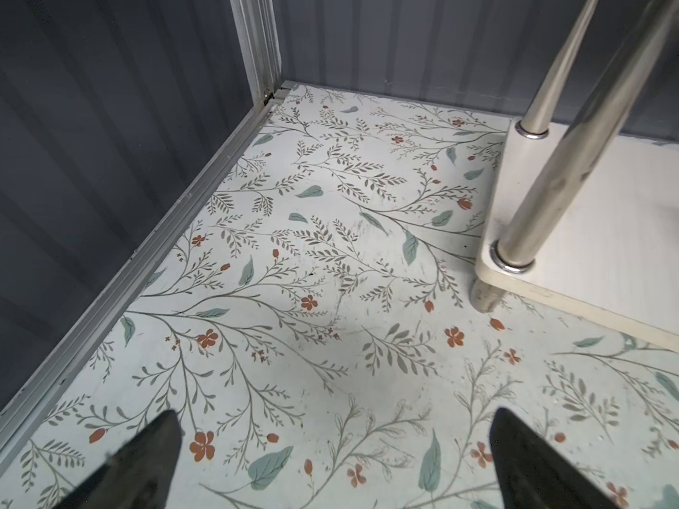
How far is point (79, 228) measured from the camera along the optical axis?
0.31 metres

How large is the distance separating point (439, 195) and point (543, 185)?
18.5 centimetres

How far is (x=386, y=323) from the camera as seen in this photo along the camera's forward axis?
278 mm

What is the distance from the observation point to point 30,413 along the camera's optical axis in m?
0.25

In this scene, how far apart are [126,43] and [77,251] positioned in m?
0.20

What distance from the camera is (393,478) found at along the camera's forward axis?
21.7cm

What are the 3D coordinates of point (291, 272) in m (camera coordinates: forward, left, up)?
(0.308, 0.047, -0.016)

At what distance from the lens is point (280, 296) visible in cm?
29.3

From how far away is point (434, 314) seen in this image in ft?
0.92

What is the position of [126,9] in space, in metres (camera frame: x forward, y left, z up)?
(0.304, 0.211, 0.227)

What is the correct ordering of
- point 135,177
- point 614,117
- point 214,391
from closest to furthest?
point 614,117 < point 214,391 < point 135,177

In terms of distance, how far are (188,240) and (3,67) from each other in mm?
180

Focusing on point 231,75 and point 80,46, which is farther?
point 231,75

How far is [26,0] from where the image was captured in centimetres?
23.3

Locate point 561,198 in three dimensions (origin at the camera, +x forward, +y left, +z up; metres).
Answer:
(0.178, -0.123, 0.029)

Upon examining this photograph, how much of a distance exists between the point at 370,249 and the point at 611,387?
0.21 m

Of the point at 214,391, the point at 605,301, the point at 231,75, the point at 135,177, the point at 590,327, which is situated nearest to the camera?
the point at 605,301

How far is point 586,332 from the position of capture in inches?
10.65

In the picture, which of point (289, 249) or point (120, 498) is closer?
point (120, 498)

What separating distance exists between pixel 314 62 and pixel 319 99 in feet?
0.29

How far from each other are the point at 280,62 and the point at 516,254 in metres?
0.49

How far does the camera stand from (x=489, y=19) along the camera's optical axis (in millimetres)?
404

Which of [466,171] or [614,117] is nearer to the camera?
[614,117]
